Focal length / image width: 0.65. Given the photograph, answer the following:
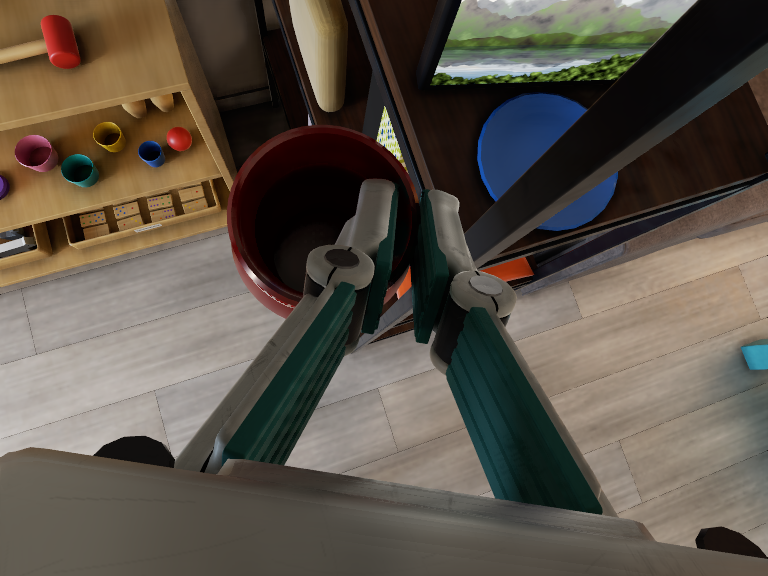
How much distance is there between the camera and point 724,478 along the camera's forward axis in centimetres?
157.5

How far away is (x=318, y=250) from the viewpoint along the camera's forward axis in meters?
0.13

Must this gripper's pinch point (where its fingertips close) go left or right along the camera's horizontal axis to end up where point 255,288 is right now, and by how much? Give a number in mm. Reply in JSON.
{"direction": "left", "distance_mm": 54}

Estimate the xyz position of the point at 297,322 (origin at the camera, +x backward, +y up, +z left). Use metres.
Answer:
(-0.112, -0.008, 0.019)

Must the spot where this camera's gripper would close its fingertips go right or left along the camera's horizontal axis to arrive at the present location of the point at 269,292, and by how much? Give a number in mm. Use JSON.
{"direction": "left", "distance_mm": 43}

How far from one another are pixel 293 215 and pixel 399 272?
0.08m

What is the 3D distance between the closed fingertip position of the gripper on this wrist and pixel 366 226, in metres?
0.03

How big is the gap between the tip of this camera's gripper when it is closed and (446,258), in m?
0.04

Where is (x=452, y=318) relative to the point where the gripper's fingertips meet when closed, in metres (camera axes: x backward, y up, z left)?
(0.043, -0.025, -0.011)

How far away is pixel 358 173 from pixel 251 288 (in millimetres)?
64

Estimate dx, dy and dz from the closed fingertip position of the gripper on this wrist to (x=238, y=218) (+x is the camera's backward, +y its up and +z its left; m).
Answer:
(0.003, 0.006, 0.055)

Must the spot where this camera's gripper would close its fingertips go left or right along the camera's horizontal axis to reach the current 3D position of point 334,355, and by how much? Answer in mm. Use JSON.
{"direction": "left", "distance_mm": 18}

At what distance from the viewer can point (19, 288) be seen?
142.0cm

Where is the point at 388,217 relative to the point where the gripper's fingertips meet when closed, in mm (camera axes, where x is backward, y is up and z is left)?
(19, 4, 5)

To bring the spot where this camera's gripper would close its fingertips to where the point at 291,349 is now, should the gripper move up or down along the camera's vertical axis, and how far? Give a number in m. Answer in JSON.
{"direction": "down", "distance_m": 0.029}

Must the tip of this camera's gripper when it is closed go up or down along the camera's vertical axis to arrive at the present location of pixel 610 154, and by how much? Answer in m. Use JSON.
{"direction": "up", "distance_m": 0.023}

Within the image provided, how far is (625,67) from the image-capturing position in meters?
0.34

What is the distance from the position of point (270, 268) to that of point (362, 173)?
0.06 m

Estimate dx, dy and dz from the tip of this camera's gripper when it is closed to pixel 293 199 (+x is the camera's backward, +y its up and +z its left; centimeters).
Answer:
(-5.0, 2.1, 4.6)

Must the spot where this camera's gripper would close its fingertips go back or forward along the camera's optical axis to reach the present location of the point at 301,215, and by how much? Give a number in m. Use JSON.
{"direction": "forward", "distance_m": 0.055}
